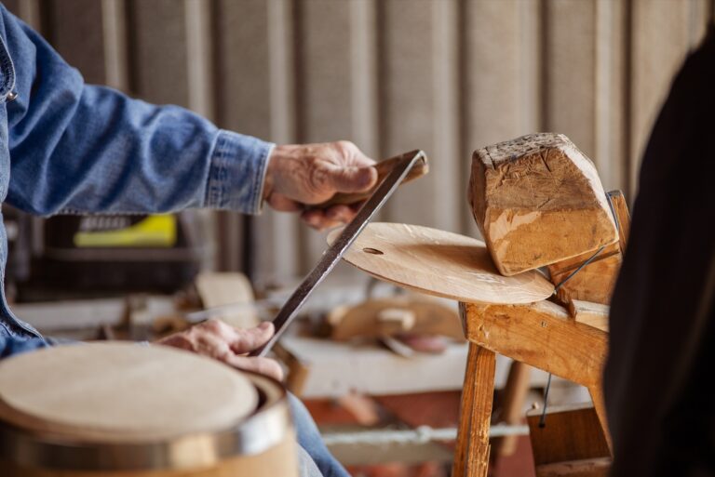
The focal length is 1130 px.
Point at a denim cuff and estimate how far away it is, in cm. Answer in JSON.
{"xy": [237, 173], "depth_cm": 160.3}
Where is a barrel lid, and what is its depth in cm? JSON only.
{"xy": [439, 265], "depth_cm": 127.5}
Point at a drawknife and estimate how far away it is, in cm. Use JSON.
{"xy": [347, 235], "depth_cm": 128.7}
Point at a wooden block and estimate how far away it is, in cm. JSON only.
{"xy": [537, 202], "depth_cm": 127.1}
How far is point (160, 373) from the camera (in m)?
0.95
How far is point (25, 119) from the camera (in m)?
1.50
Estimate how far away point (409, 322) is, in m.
2.20
